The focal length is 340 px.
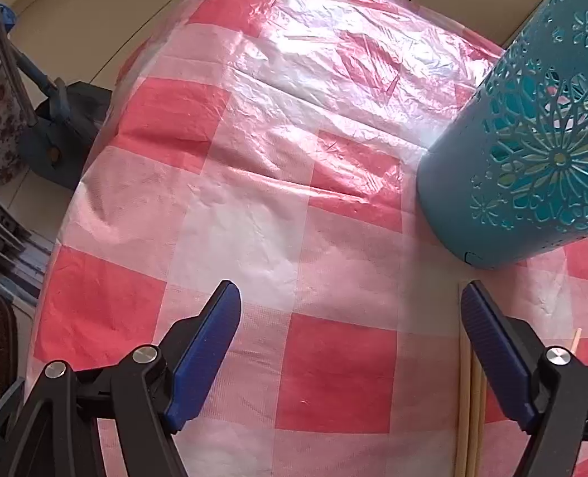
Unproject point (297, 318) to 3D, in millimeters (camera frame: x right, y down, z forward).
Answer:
(1, 37, 156)

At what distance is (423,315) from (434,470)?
90 millimetres

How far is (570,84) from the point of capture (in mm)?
87

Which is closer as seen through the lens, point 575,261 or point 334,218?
point 334,218

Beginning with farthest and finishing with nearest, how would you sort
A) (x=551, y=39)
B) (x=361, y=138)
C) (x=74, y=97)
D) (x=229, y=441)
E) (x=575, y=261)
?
(x=74, y=97) → (x=575, y=261) → (x=361, y=138) → (x=229, y=441) → (x=551, y=39)

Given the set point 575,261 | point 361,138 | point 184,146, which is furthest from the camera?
point 575,261

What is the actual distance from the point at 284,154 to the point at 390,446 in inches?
6.41

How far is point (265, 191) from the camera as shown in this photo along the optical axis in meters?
0.173

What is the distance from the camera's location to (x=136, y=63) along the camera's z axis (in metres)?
0.197

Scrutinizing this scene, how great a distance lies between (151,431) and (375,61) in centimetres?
26.9

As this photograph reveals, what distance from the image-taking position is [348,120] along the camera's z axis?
0.207 m

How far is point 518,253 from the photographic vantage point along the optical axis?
0.537ft

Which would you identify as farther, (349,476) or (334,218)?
(334,218)

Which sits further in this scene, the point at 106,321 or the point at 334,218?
the point at 334,218

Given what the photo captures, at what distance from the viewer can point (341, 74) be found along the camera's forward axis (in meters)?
0.219

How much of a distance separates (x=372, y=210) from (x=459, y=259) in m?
0.066

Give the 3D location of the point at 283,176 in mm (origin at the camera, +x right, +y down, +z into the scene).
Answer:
(-6, -33, 179)

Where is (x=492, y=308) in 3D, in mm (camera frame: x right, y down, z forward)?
(59, 23, 91)

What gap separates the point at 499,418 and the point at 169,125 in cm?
25.4

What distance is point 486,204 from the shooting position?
0.153 m

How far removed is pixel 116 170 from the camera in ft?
0.502

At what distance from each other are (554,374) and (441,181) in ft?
0.455

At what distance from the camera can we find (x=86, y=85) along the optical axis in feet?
2.020
